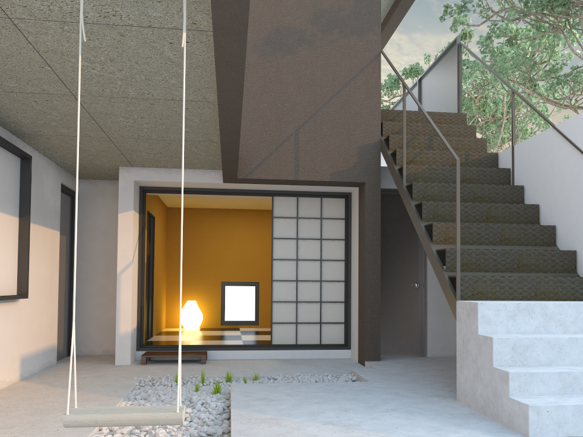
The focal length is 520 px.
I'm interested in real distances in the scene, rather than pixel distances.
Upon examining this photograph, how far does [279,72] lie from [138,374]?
352 cm

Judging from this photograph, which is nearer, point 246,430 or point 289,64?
point 246,430

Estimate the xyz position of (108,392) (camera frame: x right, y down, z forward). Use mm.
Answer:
(-1510, 1428, 4219)

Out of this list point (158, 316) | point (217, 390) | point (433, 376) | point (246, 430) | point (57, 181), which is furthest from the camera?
point (158, 316)

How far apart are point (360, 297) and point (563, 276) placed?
240 cm

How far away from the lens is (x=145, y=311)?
6.64m

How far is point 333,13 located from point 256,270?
4503mm

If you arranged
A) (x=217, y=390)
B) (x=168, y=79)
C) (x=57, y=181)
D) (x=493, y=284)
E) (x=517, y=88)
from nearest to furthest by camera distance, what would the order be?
(x=168, y=79) < (x=493, y=284) < (x=217, y=390) < (x=57, y=181) < (x=517, y=88)

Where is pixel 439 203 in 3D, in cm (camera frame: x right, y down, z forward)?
(131, -13, 468)

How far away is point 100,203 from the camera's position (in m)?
6.62

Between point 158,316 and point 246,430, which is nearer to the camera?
point 246,430

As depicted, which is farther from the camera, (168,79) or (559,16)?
(559,16)

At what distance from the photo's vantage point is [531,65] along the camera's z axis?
275 inches

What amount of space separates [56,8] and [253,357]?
4.52m

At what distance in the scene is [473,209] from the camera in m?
4.71

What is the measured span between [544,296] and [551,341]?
2.22 feet

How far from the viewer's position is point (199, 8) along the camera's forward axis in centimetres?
254

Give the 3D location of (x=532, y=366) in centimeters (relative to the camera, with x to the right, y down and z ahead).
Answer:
(153, 94, 325)

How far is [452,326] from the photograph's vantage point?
6115 millimetres

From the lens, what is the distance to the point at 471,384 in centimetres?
351

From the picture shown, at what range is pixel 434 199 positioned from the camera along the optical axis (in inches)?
194

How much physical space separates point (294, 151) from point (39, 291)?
3007 mm

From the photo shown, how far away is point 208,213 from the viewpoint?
9.10 metres
